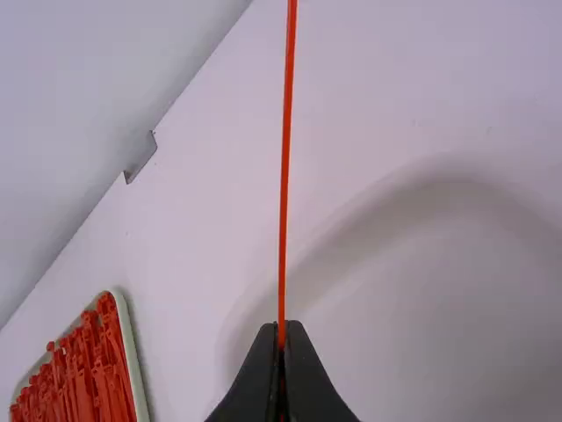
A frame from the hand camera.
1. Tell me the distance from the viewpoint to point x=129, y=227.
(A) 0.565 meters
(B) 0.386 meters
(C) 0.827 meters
B
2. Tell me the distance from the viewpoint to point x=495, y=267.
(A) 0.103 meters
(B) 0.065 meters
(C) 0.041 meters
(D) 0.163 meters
D
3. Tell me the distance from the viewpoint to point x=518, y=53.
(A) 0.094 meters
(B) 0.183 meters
B
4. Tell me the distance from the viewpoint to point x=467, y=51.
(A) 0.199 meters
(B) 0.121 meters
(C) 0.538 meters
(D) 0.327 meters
A
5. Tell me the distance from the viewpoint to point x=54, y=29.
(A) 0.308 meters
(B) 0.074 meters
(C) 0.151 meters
A
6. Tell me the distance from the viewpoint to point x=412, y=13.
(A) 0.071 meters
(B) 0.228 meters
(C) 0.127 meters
B
